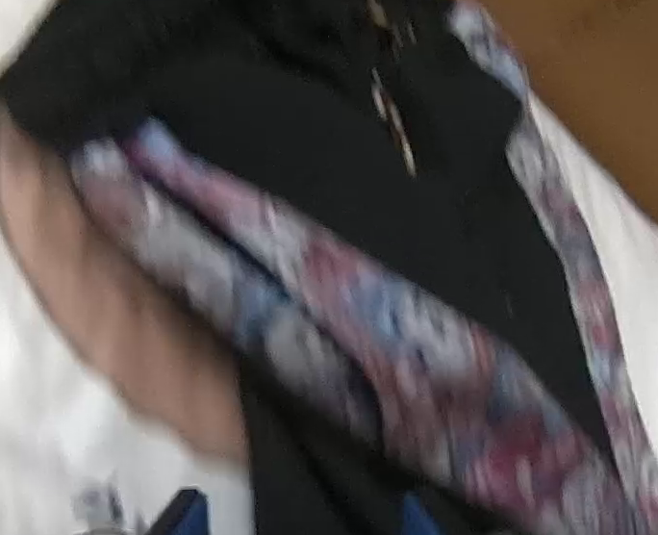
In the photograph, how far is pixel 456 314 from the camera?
0.777 feet

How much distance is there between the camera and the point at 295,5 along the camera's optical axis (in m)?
0.27

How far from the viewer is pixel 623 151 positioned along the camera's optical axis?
1.663ft

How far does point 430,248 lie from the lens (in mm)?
246

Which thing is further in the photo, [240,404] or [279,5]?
[279,5]

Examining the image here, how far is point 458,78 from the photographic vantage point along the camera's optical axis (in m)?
0.35

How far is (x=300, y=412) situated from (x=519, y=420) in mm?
79

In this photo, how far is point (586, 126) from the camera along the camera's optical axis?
1.647 ft

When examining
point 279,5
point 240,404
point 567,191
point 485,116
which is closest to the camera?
point 240,404

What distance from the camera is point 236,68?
245 mm

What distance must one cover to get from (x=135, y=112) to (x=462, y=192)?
0.579 ft

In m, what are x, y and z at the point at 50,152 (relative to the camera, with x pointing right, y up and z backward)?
(-0.087, 0.038, -0.210)

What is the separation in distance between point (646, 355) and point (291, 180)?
0.33m

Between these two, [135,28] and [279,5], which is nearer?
[135,28]

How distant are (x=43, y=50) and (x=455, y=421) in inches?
7.01

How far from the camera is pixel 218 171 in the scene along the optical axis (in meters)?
0.21

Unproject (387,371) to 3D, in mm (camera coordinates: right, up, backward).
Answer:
(18, -32, -218)

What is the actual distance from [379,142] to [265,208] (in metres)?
0.06

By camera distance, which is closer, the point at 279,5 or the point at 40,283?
the point at 40,283

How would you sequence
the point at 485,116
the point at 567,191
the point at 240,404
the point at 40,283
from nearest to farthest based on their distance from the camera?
the point at 40,283
the point at 240,404
the point at 485,116
the point at 567,191

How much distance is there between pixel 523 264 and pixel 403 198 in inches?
5.59

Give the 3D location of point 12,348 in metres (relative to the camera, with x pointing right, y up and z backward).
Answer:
(-0.087, -0.021, -0.180)

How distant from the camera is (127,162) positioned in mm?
204
